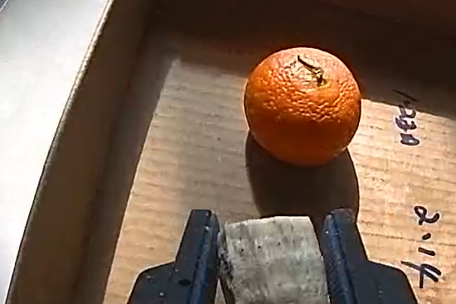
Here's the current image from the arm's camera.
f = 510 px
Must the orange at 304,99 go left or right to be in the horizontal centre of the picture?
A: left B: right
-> A
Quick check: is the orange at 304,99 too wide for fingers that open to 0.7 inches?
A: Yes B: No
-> A
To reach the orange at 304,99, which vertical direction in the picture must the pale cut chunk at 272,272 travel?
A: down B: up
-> B
